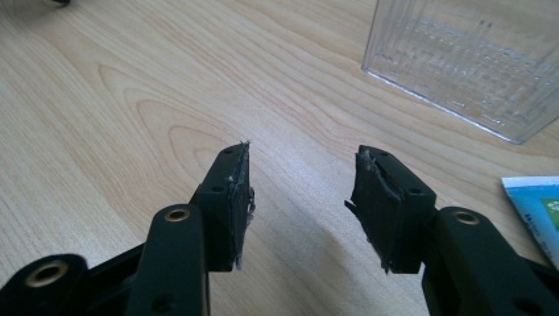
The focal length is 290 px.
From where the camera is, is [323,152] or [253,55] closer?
[323,152]

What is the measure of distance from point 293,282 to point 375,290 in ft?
0.10

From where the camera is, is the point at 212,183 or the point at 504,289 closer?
the point at 504,289

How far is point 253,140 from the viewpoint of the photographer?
5.91 inches

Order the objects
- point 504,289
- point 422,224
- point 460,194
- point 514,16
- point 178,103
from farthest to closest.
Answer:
1. point 178,103
2. point 460,194
3. point 514,16
4. point 422,224
5. point 504,289

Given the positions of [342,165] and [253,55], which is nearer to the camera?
[342,165]

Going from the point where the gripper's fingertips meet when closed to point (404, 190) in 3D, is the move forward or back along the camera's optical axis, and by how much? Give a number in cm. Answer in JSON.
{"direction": "back", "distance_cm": 3.7}

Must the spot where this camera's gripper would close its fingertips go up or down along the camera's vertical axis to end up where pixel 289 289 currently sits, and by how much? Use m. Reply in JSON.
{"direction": "down", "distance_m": 0.043}

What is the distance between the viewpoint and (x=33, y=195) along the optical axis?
13.4cm

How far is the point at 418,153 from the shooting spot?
146mm

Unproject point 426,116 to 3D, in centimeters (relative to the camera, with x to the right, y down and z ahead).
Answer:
(8.3, -2.4, 15.9)

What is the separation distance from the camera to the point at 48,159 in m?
0.14

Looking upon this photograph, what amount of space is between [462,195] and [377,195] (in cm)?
7.2

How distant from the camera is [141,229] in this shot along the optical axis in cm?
12.5

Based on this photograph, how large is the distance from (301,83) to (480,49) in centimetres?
8.9

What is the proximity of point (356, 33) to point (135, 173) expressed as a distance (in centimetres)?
16.7

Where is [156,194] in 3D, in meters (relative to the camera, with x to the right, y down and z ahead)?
(-0.057, 0.017, 0.134)

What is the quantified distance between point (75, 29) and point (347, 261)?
0.23 metres

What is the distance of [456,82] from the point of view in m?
0.14

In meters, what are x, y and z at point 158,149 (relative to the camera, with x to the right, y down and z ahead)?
(-0.062, -0.005, 0.147)

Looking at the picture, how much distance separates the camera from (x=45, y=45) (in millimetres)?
193

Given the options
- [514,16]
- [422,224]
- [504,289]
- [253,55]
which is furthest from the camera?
[253,55]

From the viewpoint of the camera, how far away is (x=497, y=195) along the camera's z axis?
0.13 metres

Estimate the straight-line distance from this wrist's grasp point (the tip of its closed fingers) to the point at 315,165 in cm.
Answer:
3.1

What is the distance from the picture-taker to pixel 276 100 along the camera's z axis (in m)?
0.17

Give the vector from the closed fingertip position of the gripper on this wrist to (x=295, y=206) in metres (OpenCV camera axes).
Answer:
(-0.001, 0.013, 0.018)

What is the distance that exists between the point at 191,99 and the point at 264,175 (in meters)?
0.07
